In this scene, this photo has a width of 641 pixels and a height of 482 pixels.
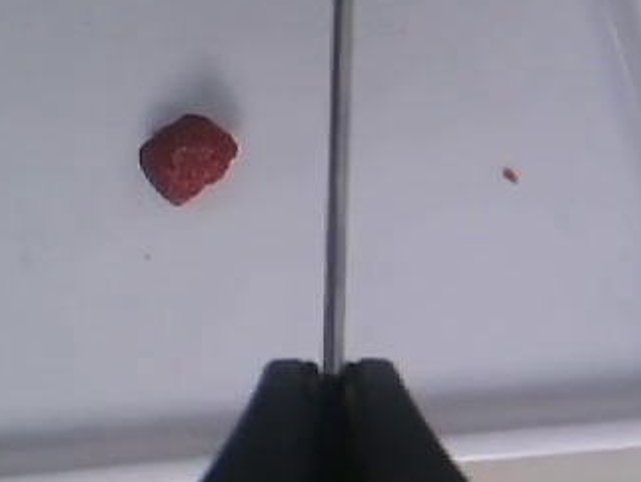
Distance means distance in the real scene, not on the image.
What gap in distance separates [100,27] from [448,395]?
163 mm

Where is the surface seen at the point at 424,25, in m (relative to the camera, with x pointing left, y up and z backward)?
(-0.034, 0.071, -0.318)

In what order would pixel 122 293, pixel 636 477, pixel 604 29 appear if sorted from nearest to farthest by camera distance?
pixel 636 477
pixel 122 293
pixel 604 29

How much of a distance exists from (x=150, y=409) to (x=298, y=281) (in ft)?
0.172

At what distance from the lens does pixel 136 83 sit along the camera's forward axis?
12.20 inches

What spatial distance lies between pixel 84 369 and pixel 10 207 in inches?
2.24

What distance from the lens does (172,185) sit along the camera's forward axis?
278 millimetres

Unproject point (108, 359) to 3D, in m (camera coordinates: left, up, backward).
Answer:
(0.057, -0.032, -0.270)

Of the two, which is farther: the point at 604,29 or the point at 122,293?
the point at 604,29

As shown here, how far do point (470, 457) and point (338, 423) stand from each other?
152mm

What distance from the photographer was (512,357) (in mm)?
268

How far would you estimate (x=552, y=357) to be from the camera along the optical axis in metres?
0.267

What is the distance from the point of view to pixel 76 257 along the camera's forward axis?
0.284 metres

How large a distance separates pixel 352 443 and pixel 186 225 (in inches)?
7.72

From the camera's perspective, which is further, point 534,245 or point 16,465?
point 534,245

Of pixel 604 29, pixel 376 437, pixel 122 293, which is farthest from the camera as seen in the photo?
pixel 604 29

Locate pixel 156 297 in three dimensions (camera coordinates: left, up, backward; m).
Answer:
(0.046, -0.015, -0.278)

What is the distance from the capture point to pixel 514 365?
0.875 ft

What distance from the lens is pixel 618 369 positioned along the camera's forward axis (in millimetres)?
266

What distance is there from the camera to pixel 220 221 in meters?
0.287

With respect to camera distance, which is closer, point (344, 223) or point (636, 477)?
point (636, 477)

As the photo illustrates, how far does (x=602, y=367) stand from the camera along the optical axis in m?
0.266

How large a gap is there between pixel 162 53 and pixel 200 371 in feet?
0.354
